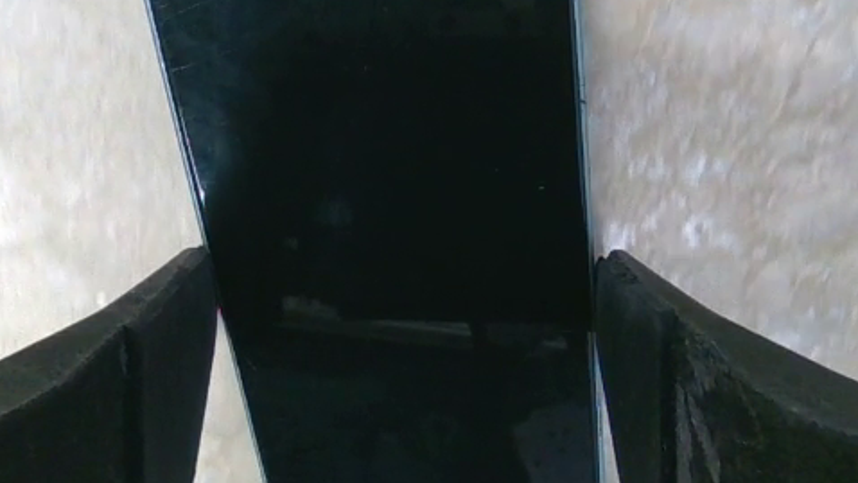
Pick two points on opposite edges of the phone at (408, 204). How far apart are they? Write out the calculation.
Physical size ≈ 6.9 cm
Opposite edges: (202, 222), (585, 189)
Apparent size = sqrt((585 - 202)^2 + (222 - 189)^2) = 384 px
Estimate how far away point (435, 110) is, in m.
0.133
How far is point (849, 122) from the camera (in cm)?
14.8
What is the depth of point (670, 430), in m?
0.104
